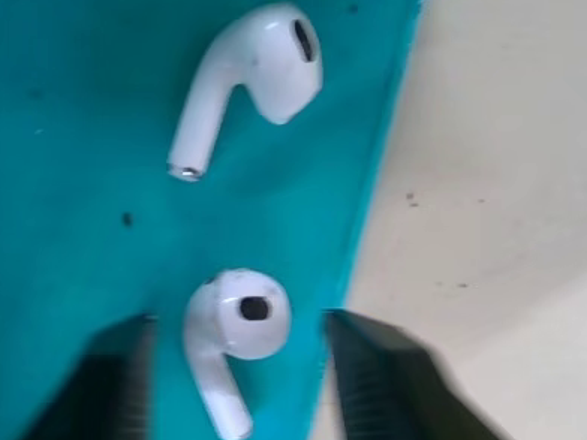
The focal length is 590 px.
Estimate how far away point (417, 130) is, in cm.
11.7
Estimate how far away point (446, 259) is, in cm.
12.4
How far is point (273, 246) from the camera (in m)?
0.114
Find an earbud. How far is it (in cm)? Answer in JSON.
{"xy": [238, 313], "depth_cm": 10.5}
